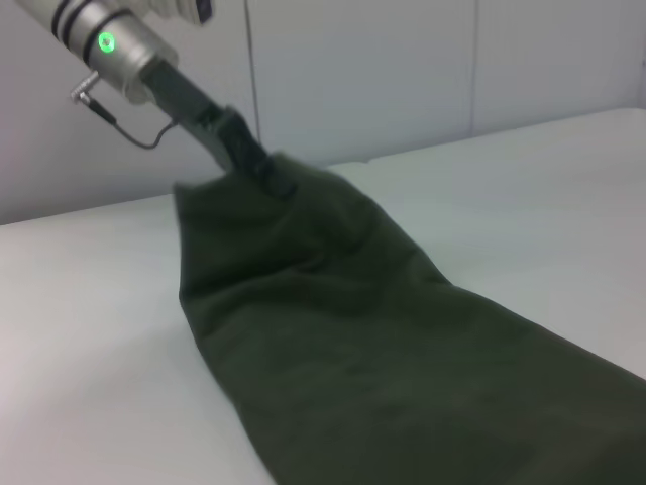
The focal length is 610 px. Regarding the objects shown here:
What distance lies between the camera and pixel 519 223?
26.49 inches

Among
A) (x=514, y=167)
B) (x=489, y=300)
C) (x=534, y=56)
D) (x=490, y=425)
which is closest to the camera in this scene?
(x=490, y=425)

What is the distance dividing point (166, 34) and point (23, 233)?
0.309 meters

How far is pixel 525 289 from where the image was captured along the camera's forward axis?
20.74 inches

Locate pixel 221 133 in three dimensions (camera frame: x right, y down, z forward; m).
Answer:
(-0.086, -0.089, 0.493)

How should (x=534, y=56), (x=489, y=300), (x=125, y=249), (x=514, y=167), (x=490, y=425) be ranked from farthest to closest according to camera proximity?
(x=534, y=56) > (x=514, y=167) > (x=125, y=249) > (x=489, y=300) > (x=490, y=425)

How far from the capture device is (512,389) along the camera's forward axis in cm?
39.8

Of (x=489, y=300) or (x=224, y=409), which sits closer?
(x=224, y=409)

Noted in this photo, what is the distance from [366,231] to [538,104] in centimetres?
68.9

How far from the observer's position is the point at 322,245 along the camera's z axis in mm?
552

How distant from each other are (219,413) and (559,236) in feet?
1.321

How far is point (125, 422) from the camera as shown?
1.306 ft

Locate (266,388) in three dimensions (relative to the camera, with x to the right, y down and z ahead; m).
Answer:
(-0.042, 0.097, 0.413)

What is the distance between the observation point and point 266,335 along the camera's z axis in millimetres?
474

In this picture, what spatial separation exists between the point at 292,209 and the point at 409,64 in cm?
52.7

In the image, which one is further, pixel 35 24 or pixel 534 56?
pixel 534 56

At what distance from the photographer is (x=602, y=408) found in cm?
37.6

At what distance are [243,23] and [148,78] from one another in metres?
0.382

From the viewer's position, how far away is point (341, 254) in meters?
0.556

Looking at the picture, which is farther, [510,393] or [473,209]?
[473,209]

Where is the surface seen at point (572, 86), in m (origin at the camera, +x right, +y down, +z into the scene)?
(0.445, -0.288, 1.126)

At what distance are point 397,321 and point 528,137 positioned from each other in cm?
66.3

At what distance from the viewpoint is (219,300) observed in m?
0.517
